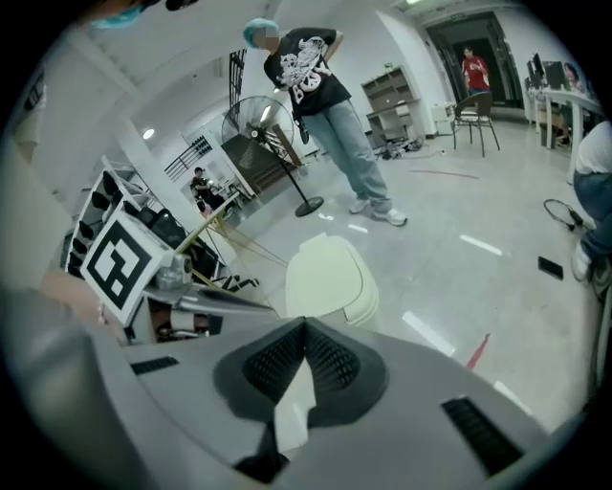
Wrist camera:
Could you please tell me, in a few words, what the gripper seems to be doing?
Holding a small, pale object
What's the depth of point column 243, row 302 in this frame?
142 mm.
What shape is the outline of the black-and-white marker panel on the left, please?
Roughly square
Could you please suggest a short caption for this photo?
Fisheye gripper view of a busy workspace
